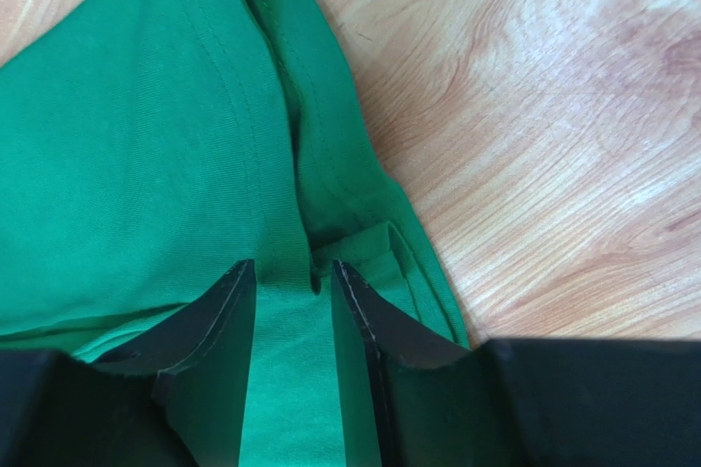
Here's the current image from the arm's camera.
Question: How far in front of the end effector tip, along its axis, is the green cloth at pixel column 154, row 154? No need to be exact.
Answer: About 0.04 meters.

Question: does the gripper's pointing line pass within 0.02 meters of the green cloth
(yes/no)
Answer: No.

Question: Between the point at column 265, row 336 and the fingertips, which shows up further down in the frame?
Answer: The point at column 265, row 336.

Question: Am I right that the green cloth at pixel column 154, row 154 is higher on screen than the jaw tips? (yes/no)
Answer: Yes.

